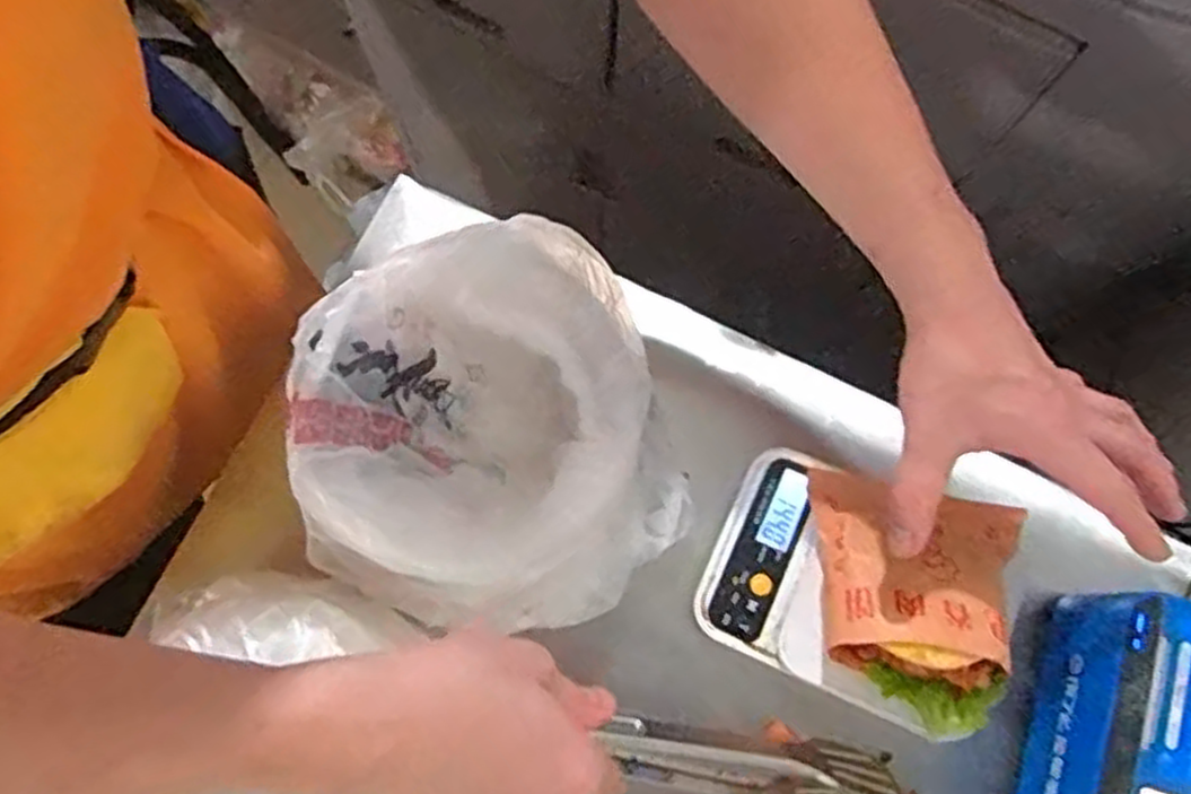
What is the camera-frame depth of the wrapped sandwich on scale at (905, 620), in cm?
50.6
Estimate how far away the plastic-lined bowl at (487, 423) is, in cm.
52.0
